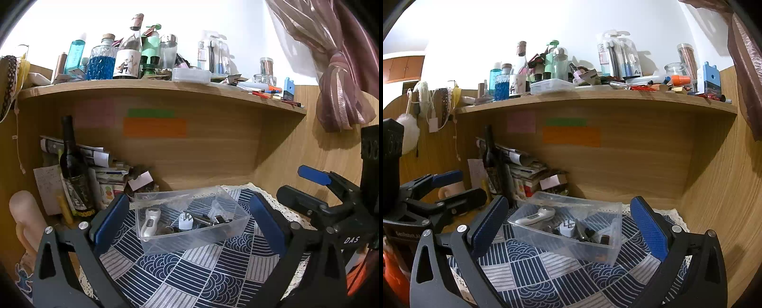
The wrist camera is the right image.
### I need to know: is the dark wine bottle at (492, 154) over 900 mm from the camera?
No.

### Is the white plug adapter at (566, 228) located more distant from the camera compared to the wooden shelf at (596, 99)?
Yes.

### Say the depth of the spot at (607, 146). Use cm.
The spot at (607, 146) sits about 44.9 cm away.

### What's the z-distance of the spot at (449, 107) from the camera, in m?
It's about 0.334 m away.

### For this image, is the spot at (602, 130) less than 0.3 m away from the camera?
No.

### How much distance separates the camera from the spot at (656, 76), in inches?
Roughly 8.2 in from the viewpoint.

